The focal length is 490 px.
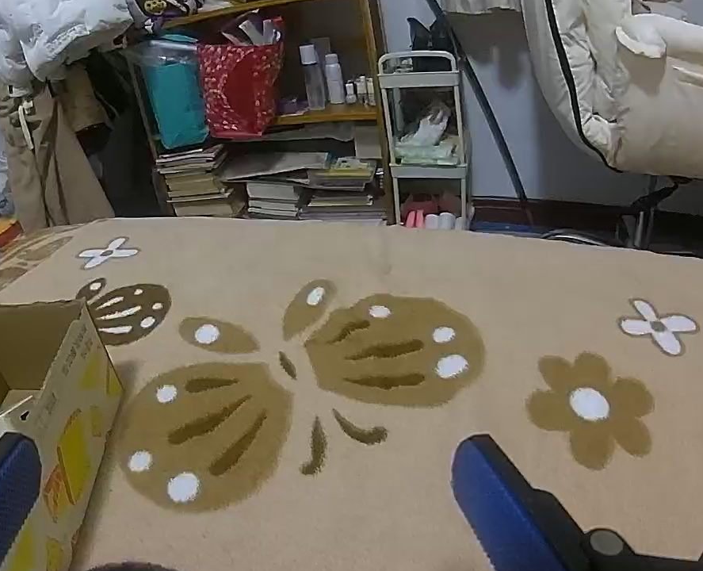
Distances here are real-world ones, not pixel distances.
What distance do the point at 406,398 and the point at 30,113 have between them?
1.316 m

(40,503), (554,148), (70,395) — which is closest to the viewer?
(40,503)

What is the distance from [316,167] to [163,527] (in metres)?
1.130

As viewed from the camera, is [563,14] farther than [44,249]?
No

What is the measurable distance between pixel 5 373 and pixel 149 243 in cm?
31.1

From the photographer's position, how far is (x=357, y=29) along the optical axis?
1.243 metres

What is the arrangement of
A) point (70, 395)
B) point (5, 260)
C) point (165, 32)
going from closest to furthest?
1. point (70, 395)
2. point (5, 260)
3. point (165, 32)

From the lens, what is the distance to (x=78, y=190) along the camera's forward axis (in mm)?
1292

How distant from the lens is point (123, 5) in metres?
0.911

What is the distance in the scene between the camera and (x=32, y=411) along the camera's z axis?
256 mm

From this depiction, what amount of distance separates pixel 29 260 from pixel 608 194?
5.137 feet

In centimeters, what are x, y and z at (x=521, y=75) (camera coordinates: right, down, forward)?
(52.3, -59.9, 128.0)

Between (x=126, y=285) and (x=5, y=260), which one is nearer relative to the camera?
(x=126, y=285)

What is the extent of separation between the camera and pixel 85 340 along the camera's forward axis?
350 mm

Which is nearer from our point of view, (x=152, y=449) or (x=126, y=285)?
(x=152, y=449)

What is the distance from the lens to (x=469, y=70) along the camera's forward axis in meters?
1.299

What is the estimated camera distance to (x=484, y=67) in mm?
1296

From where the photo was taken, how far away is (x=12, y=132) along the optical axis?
3.630 ft

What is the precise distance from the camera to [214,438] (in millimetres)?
372

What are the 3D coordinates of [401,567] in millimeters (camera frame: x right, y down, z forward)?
(39, 174, 270)

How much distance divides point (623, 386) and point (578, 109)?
549 mm

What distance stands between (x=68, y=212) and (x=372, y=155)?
0.935 meters

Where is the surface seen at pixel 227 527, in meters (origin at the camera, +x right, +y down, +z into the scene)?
(-0.079, 0.168, 0.301)
